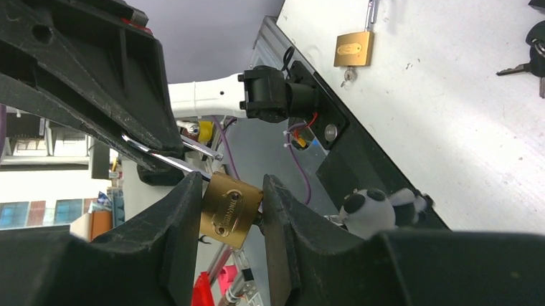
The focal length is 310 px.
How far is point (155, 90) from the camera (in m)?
0.178
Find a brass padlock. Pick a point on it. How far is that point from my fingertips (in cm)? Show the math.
Where the fingertips would meet: pixel (232, 176), depth ≈ 14.9 cm
Brass padlock: pixel (226, 214), depth ≈ 14.6 cm
Forward = object depth - fingertip depth = 14.6 - 14.9 = -0.3 cm
Right of the fingertips ≈ -0.2 cm
Down from the fingertips ≈ 1.7 cm
Straight-line distance = sqrt(forward^2 + right^2 + down^2) = sqrt((-0.3)^2 + (-0.2)^2 + 1.7^2) = 1.7 cm
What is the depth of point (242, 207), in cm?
14.5
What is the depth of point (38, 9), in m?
0.148
